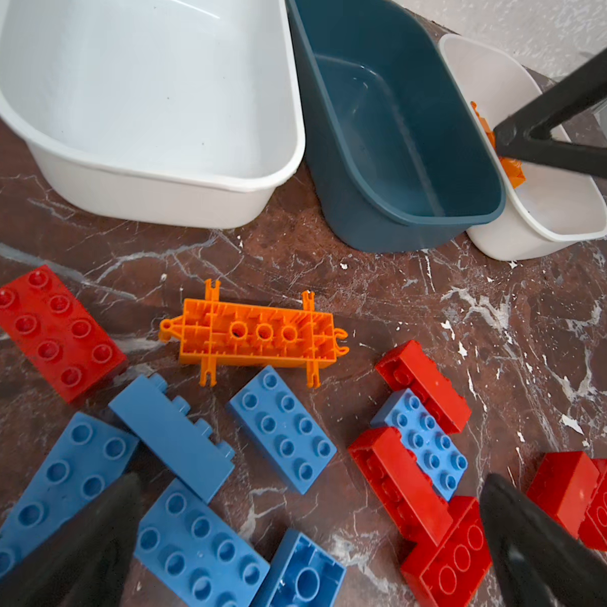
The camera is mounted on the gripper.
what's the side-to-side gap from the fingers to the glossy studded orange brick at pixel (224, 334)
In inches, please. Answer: 1.9 left
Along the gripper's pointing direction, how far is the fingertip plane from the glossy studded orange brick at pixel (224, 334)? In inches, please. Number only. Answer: 4.6
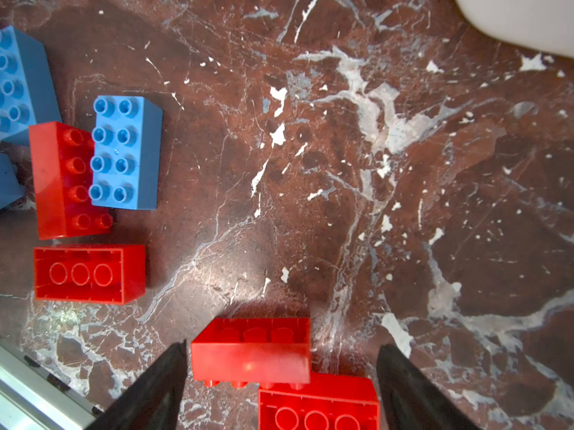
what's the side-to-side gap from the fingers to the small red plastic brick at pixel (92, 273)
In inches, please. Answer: 4.5 left
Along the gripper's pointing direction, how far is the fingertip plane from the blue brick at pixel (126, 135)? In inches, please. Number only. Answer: 3.7
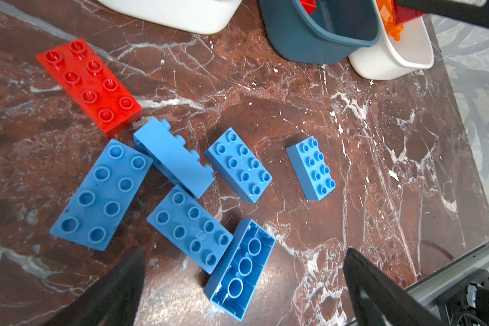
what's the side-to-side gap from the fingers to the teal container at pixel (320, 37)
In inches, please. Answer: 3.4 right
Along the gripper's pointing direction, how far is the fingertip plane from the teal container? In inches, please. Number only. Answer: 7.0
